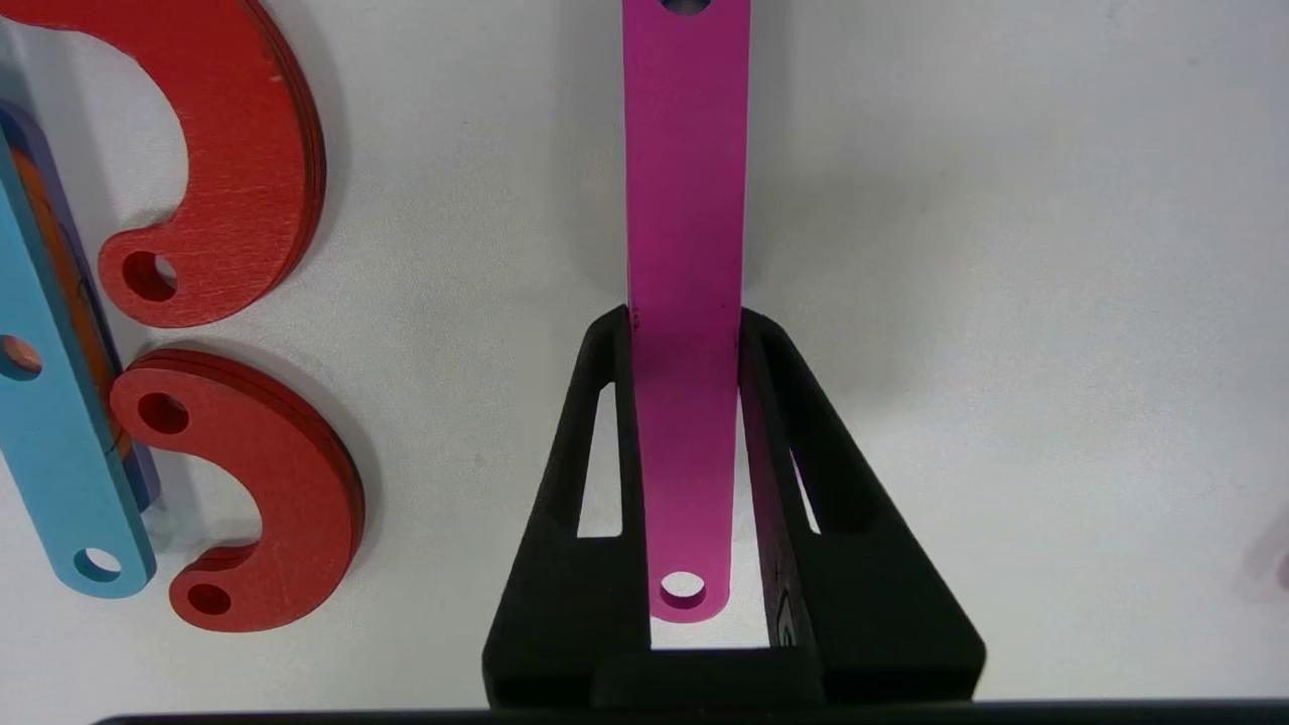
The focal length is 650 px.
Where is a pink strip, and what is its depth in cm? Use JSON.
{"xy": [685, 201], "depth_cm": 10.3}
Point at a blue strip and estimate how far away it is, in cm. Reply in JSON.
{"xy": [50, 433], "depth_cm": 12.8}
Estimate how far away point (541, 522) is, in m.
0.08
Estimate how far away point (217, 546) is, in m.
0.15
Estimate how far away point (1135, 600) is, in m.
0.16
